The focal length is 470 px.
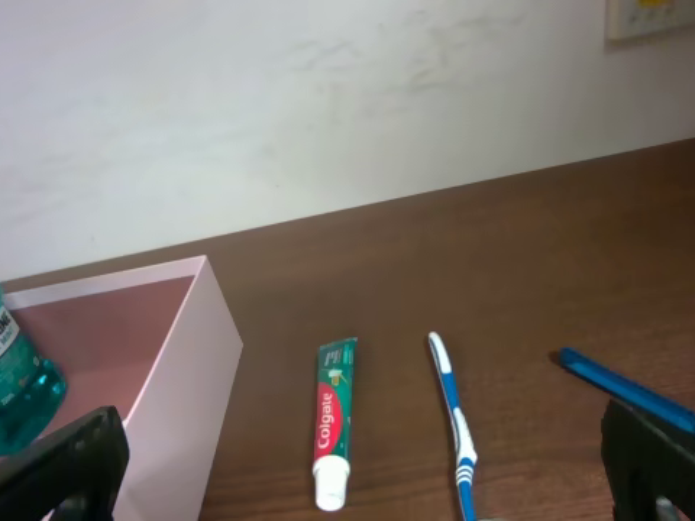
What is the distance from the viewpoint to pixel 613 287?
37.8cm

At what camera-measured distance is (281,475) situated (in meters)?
0.29

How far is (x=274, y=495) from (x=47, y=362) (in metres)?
0.24

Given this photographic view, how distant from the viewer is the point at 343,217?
0.61m

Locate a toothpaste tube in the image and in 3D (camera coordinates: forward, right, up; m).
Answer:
(332,420), at (0.292, -0.009, -0.099)

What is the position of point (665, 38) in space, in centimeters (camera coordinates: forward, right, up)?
(53.7, 36.9, 25.8)

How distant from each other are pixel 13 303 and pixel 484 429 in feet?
1.23

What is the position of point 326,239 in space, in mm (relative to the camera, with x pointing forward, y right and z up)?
(563, -25, 25)

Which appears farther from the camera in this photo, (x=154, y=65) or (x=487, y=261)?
(x=154, y=65)

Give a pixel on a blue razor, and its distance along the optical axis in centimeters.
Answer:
(652,398), 27.3 centimeters

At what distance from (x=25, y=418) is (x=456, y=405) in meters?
0.32

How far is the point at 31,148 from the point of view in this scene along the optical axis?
58.1 centimetres

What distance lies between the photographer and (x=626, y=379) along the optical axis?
0.29 m

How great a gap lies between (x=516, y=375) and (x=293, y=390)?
16.0 cm

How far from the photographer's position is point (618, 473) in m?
0.09

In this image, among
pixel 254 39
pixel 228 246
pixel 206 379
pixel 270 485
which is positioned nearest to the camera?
pixel 270 485

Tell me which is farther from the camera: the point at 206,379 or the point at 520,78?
the point at 520,78

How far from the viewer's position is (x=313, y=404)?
0.34m

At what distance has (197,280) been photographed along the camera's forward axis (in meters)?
0.34

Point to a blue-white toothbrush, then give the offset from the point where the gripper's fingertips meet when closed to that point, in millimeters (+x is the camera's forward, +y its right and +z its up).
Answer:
(462,437), offset (175, 66, -68)
